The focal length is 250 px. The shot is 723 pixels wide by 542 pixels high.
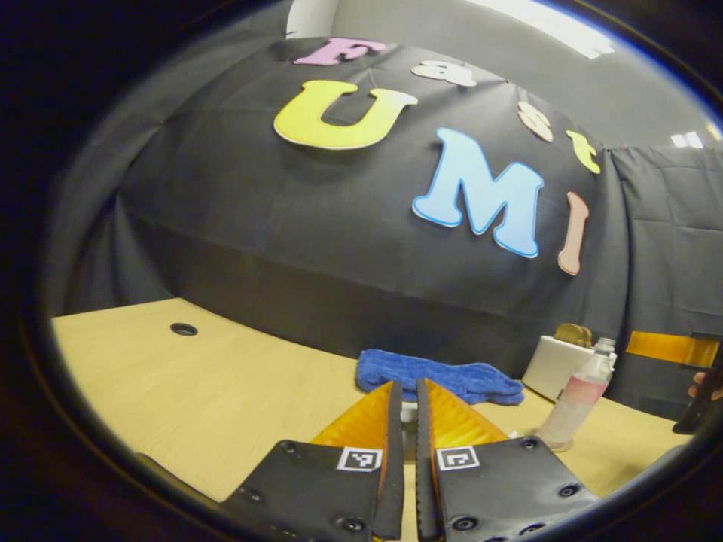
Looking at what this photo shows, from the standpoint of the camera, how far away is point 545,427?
19.2cm

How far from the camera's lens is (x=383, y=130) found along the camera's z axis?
504mm

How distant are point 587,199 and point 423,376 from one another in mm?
872

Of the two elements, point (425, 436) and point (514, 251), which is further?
point (514, 251)

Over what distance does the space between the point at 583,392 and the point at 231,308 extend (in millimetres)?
674

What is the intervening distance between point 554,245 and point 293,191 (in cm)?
71.4

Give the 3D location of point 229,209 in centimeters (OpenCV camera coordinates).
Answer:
(-30.9, -15.7, 47.7)

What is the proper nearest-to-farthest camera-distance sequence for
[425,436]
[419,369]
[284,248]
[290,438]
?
1. [425,436]
2. [290,438]
3. [419,369]
4. [284,248]

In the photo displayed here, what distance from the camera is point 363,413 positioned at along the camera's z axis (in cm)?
9.2

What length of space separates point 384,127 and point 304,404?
664mm

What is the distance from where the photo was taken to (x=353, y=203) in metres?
0.504

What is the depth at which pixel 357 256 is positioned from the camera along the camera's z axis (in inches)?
19.90

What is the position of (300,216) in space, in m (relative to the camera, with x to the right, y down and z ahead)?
(-0.135, -0.132, 0.496)

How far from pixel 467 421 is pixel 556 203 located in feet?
2.559

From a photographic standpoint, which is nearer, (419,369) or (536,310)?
(419,369)

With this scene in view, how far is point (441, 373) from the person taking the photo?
1.425 feet

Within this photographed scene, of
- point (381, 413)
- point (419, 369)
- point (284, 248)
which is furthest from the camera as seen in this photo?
point (284, 248)

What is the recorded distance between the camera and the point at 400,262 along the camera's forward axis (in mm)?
510

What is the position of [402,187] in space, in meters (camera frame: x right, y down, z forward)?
(0.087, -0.215, 0.511)

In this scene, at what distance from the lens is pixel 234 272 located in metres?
0.493

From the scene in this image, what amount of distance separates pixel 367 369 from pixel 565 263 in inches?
25.96

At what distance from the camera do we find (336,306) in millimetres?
507

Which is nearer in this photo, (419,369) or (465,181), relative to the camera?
(419,369)
